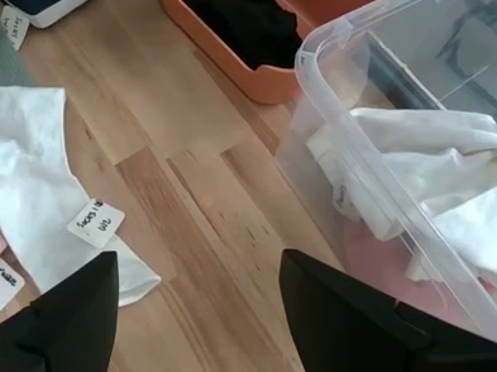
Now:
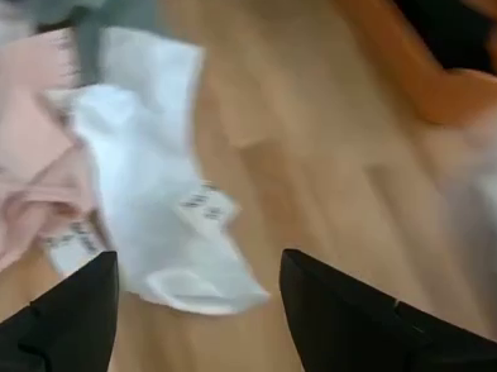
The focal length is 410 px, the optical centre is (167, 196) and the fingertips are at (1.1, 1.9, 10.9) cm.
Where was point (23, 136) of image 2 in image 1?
out of view
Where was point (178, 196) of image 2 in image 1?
[73, 218]
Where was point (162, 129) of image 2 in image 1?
[46, 167]
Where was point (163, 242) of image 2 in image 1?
[68, 259]
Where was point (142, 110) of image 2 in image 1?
[25, 155]
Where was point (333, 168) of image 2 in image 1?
[195, 160]
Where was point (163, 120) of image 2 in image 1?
[45, 159]
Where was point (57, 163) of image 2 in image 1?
out of view
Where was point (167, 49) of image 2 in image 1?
[34, 97]
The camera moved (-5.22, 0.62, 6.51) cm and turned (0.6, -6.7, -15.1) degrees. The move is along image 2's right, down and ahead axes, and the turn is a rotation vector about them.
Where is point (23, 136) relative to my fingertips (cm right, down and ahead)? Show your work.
In image 1: out of view, so can't triangulate
Depth ≈ 27.7 cm
Right of the camera = (x - centre x) × depth / focal length = (23 - 167) × 27.7 / 410 = -9.7 cm
Down from the camera = (y - centre y) × depth / focal length = (136 - 196) × 27.7 / 410 = -4.1 cm
From the fingertips = (right, down, depth) - fingertips = (-9.7, -4.1, 27.7) - (1.1, 1.9, 10.9) = (-10.8, -6.0, 16.8) cm
Is that point where the fingertips would close? no
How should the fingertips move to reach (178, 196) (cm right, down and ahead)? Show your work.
In image 1: (73, 218)
Lens distortion: small
Without the rotation = (73, 218) rotated by (-0.6, 6.7, 15.1) degrees = (119, 203)
Parallax in x = 119 - 178 = -59 px
Pixels from centre = 119 - 167 = -48 px
Depth = (focal length × move right - pixels from centre × move ahead) / parallax = (410 × (-5.22) - (-48) × 6.51) / (-59) = (-2140.2 - (-312.48)) / (-59) = -1827.72 / (-59) = 31.0 cm
Right of the camera = (x - centre x) × depth / focal length = (178 - 167) × 31.0 / 410 = 0.8 cm
Down from the camera = (y - centre y) × depth / focal length = (196 - 196) × 31.0 / 410 = 0.0 cm
From the fingertips = (right, down, depth) - fingertips = (0.8, 0.0, 31.0) - (1.1, 1.9, 10.9) = (-0.3, -1.9, 20.1) cm
Is that point where the fingertips would close? no
